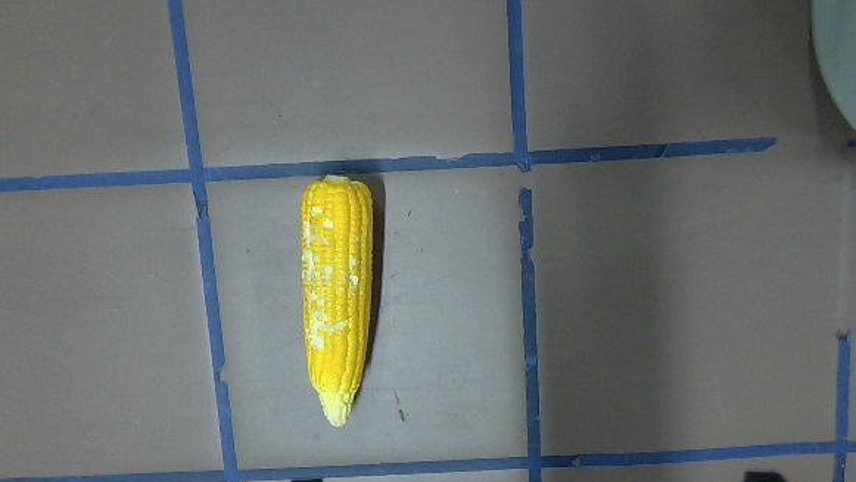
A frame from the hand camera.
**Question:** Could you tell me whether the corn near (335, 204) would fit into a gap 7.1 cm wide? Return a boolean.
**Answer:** True

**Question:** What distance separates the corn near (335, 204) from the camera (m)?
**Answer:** 0.458 m, roughly.

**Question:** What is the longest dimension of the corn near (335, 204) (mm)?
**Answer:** I'd guess 181 mm.

